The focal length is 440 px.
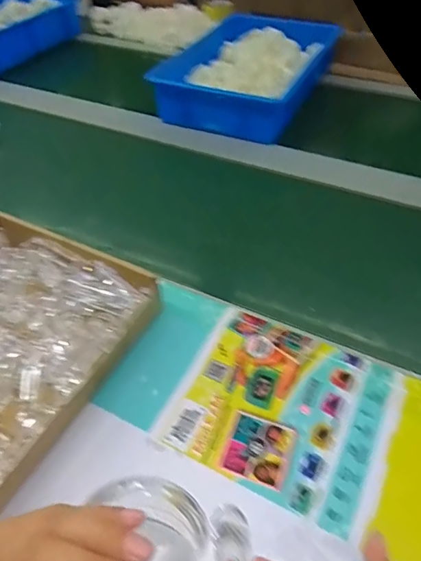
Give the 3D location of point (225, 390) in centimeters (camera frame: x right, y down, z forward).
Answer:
(1.6, 11.7, 46.7)

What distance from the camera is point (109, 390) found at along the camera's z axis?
18.20 inches

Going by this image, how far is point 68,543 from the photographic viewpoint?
0.194 m

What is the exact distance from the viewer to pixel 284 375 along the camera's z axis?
47.3 centimetres

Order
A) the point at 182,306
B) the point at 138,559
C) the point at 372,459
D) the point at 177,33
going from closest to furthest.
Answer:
the point at 138,559 < the point at 372,459 < the point at 182,306 < the point at 177,33

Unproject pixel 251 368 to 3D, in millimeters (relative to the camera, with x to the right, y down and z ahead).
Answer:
(45, 96, 481)

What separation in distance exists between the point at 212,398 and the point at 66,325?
7.52 inches

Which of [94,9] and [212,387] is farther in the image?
[94,9]

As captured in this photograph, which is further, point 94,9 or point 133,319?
point 94,9

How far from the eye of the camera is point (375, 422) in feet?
1.433

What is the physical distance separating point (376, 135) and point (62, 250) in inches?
36.94

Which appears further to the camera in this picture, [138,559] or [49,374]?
[49,374]

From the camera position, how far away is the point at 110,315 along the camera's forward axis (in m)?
0.504

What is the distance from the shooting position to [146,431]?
440 mm

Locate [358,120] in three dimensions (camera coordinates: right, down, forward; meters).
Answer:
(0.382, -0.413, 1.134)

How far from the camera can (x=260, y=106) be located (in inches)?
30.09

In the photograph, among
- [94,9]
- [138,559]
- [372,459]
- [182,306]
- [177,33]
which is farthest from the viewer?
[94,9]

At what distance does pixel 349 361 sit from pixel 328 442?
0.097m

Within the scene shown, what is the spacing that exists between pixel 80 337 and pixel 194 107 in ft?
1.730

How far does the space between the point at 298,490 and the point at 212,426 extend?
0.099m

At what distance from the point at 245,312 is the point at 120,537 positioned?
0.351m

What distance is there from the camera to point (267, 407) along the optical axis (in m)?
0.453

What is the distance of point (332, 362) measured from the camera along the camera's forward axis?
1.586ft
